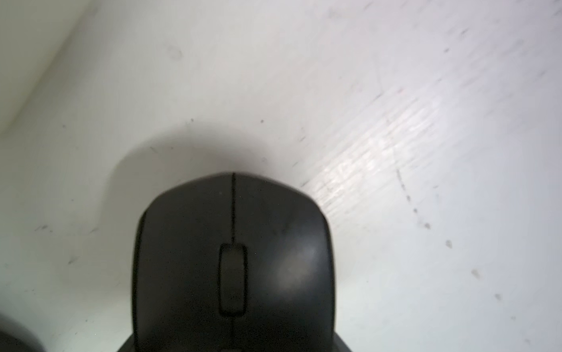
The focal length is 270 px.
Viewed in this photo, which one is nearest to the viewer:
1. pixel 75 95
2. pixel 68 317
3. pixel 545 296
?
pixel 75 95

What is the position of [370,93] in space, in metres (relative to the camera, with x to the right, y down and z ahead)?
(0.027, -0.024, 0.092)

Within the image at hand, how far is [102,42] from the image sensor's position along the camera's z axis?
0.076 m

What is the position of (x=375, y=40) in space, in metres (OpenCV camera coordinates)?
(0.027, -0.037, 0.088)

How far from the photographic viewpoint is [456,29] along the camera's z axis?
9.0 centimetres

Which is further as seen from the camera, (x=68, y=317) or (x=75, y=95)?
(x=68, y=317)

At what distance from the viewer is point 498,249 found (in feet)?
0.383

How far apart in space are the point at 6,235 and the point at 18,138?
3.9cm

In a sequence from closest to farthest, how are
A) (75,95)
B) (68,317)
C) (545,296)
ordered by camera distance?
(75,95), (68,317), (545,296)

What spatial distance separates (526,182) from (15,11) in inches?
6.85

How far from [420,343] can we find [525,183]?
7.4 cm

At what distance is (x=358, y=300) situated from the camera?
11.7 centimetres

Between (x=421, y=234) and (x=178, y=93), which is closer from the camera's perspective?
(x=178, y=93)

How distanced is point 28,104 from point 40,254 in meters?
0.055

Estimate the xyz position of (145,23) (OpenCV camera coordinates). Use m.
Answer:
(-0.041, -0.042, 0.076)

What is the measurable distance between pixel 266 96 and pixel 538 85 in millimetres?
84

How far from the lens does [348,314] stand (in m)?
0.118

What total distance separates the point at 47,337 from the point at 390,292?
153 millimetres

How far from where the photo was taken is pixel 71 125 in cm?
8.1

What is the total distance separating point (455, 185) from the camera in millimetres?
106

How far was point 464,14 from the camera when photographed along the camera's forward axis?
0.293 ft

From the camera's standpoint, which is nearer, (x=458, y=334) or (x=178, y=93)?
(x=178, y=93)

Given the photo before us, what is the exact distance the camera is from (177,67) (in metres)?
0.081
